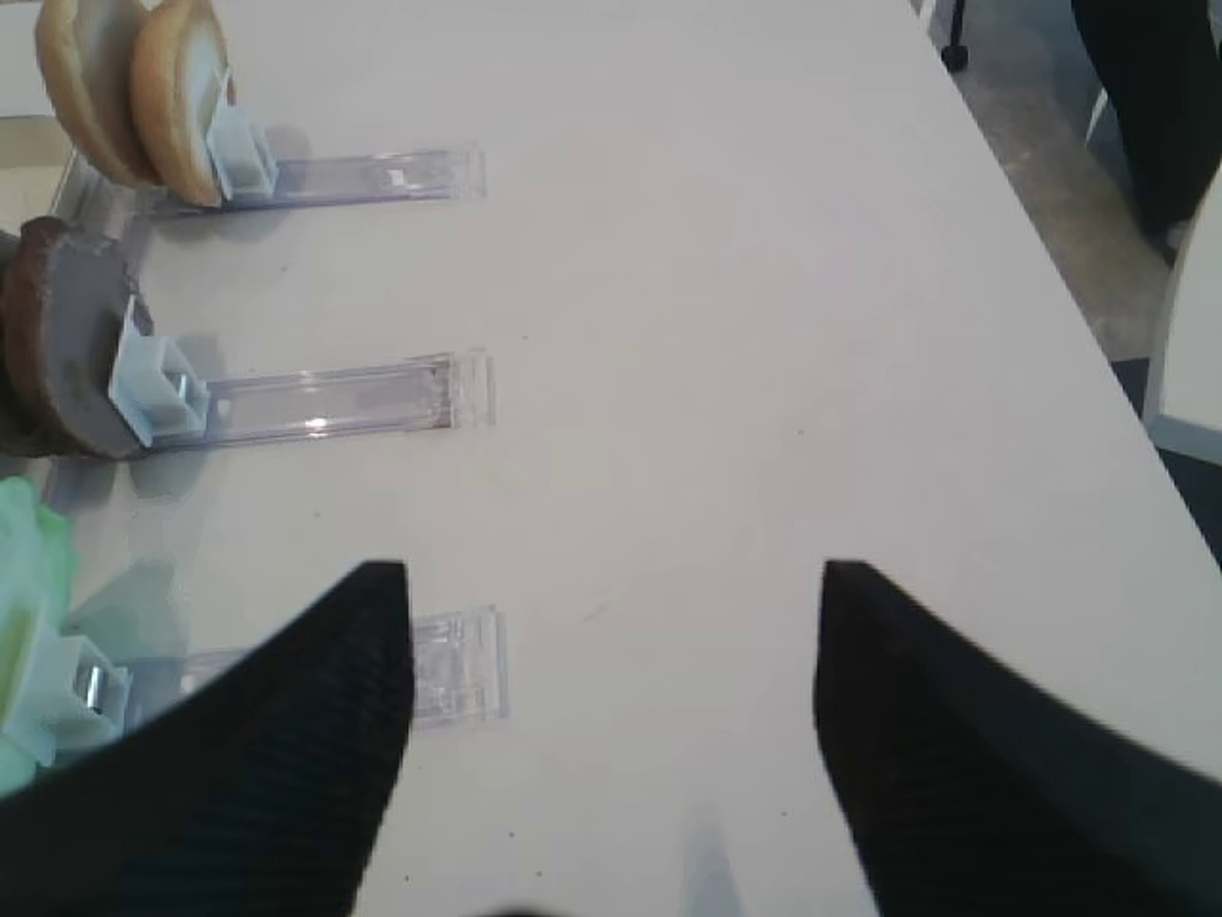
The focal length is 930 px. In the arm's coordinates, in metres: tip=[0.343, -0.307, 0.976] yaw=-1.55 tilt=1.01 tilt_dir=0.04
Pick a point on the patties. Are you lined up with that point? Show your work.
Patties: pixel (58, 363)
Going straight down, the gripper lands at: (628, 905)
Offset right in the picture ~ -0.192 m
Offset up in the picture ~ 0.155 m
Picture right, in the arm's axes = (cos(yaw), sin(yaw)) = (cos(-1.55), sin(-1.55)) = (0.021, -1.000)
Picture up, in the arm's axes = (-sin(yaw), cos(yaw)) = (1.000, 0.021)
Move = offset right * picture right + offset up * picture up = -0.192 * (0.021, -1.000) + 0.155 * (1.000, 0.021) = (0.151, 0.195) m
New position = tip + move = (0.343, -0.307) + (0.151, 0.195) = (0.494, -0.112) m
Length of the move = sqrt(0.151**2 + 0.195**2) = 0.247 m
Lined up (within 0.02 m)? 0.247 >= 0.02, so no
